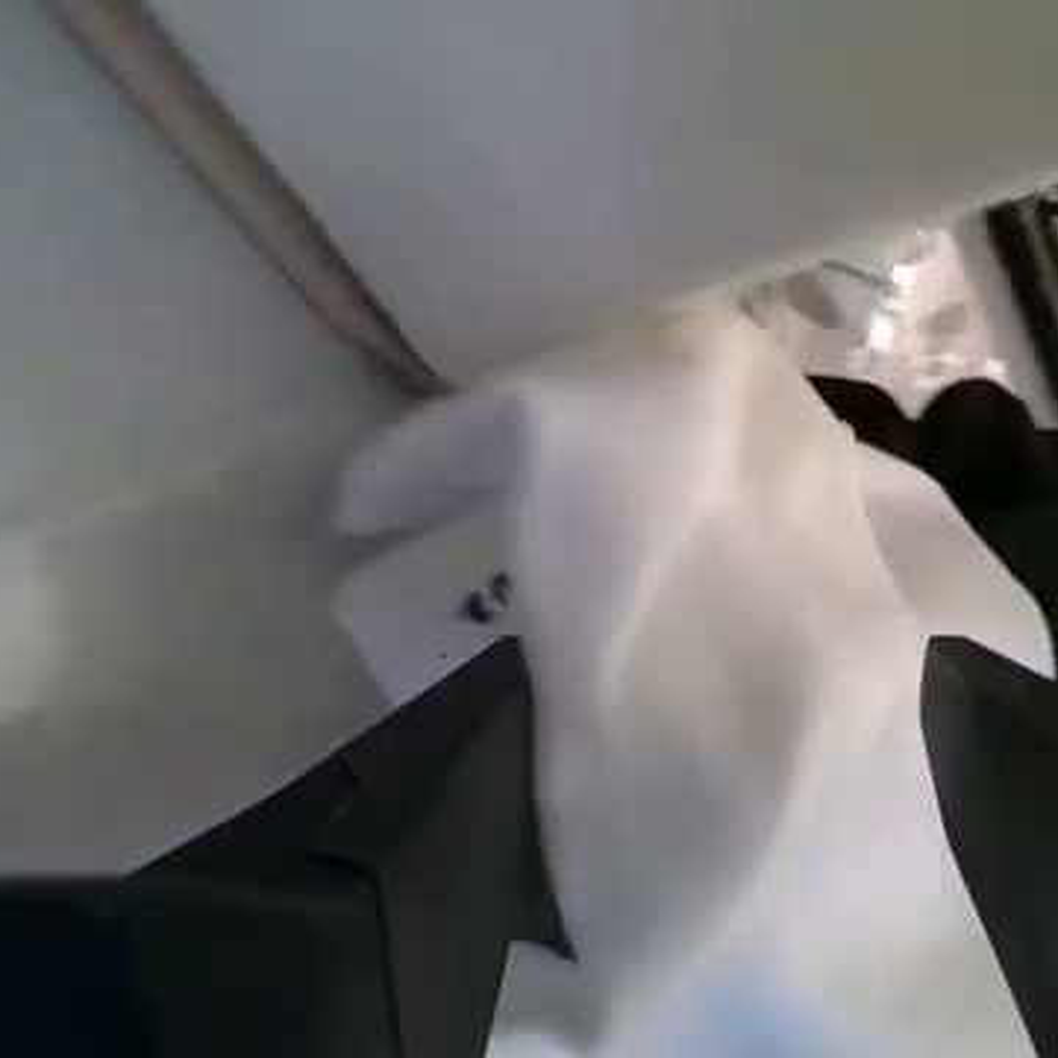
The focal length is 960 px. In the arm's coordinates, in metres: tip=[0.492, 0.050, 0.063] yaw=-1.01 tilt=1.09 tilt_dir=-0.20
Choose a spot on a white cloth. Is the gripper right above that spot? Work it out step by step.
White cloth: pixel (721, 677)
Spot straight below the gripper: (700, 695)
Offset right in the picture ≈ 0.002 m
Offset up in the picture ≈ 0.002 m
Picture right, in the arm's axes = (cos(yaw), sin(yaw)) = (cos(-1.01), sin(-1.01)) = (0.532, -0.847)
Picture up, in the arm's axes = (-sin(yaw), cos(yaw)) = (0.847, 0.532)
Move = offset right × picture right + offset up × picture up = 0.002 × (0.532, -0.847) + 0.002 × (0.847, 0.532) = (0.003, -0.001) m
Target = tip + move = (0.492, 0.050) + (0.003, -0.001) = (0.495, 0.049) m
Distance to move = √(0.003² + (-0.001)²) = 0.003 m
Lined up (within 0.02 m)? 0.003 < 0.02, so yes
